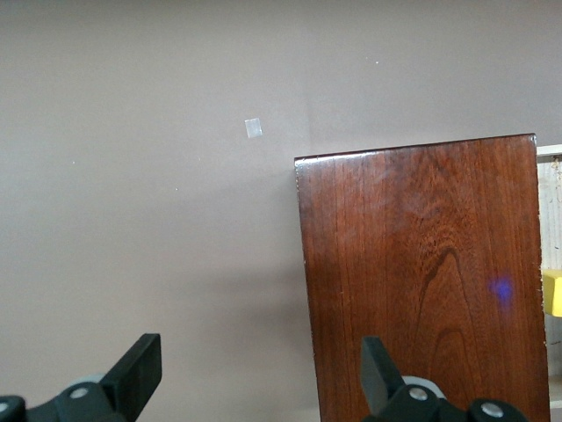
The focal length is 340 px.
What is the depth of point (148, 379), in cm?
13.8
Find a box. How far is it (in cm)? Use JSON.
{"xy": [421, 280], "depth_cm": 37.0}
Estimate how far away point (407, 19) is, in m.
0.552
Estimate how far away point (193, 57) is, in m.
0.565
